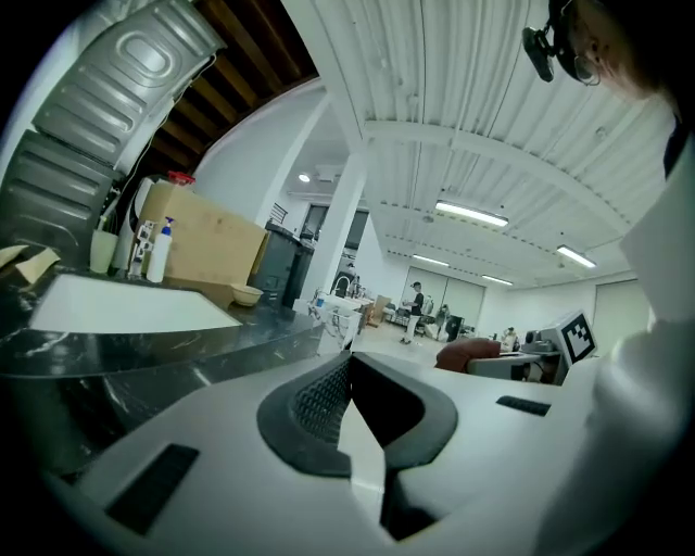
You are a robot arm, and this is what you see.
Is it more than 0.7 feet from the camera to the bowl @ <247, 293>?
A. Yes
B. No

A.

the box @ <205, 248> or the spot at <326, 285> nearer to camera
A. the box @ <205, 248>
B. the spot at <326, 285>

A.

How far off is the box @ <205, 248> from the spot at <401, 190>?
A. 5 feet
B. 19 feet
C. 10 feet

C.

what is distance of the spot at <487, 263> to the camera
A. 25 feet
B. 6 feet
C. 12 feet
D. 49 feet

C.

